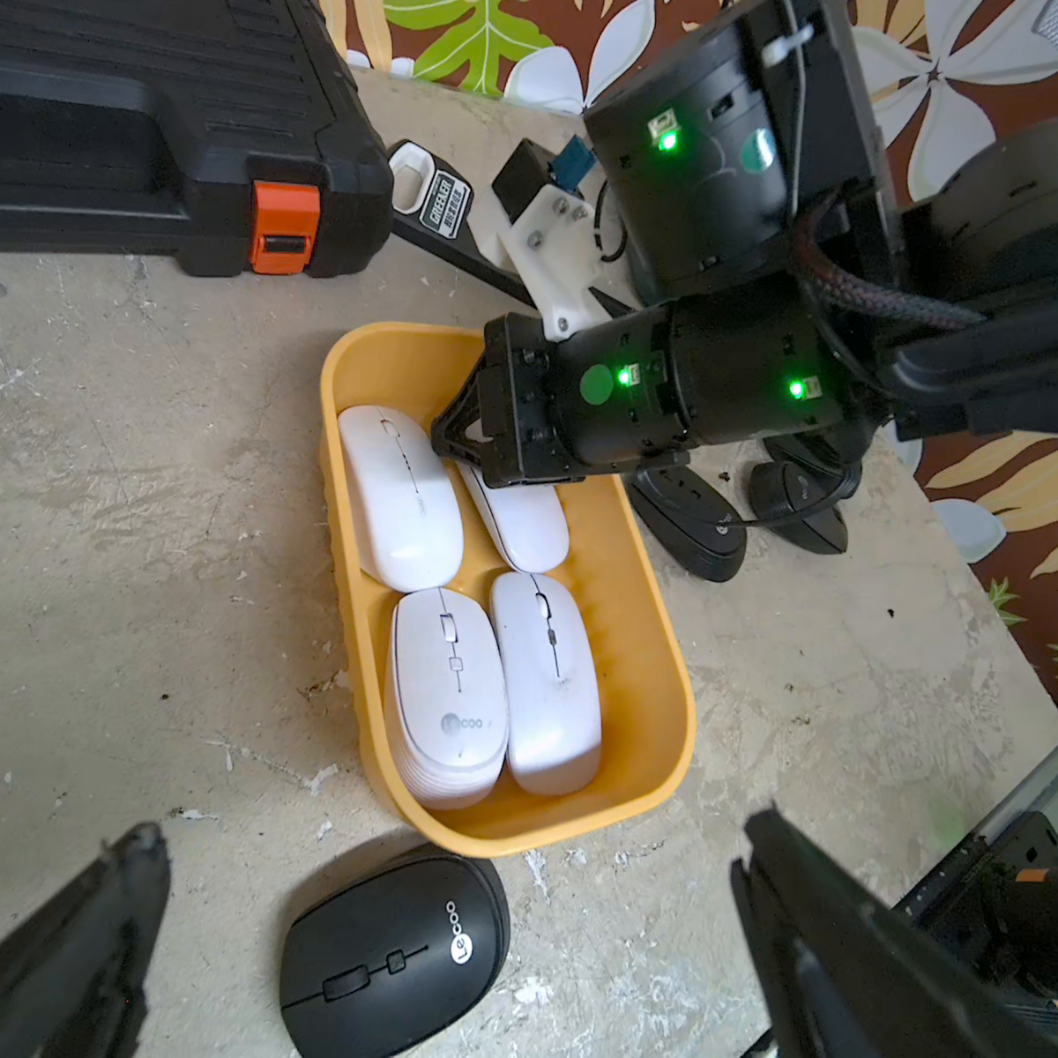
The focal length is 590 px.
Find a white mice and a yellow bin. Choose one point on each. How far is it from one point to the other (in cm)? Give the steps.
White mice: at (406, 509), depth: about 30.8 cm
Yellow bin: at (399, 365), depth: about 33.8 cm
Gap in the image plane: about 7.7 cm
Depth gap = 33.8 - 30.8 = 3.0 cm
Total distance = sqrt(gap in the image plane^2 + depth gap^2) = sqrt(7.7^2 + 3.0^2) = 8.3 cm
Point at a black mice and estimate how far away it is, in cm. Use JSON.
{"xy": [399, 949], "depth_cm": 23.0}
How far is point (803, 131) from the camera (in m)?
0.15
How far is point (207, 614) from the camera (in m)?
0.28
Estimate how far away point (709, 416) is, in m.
0.21
